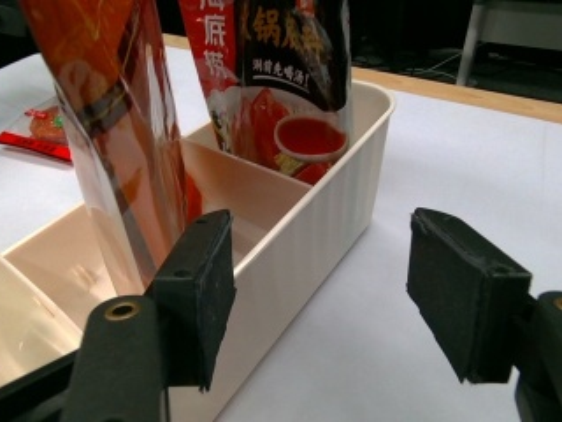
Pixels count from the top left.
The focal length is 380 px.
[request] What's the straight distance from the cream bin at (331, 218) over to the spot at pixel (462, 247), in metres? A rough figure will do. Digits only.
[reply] 0.12
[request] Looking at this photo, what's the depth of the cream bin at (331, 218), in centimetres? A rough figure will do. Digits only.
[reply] 19
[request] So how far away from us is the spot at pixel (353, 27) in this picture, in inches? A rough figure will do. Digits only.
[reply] 79
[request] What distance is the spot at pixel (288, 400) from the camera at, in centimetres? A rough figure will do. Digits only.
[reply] 19
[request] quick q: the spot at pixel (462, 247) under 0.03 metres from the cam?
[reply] no
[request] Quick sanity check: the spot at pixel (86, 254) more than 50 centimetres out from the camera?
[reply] no
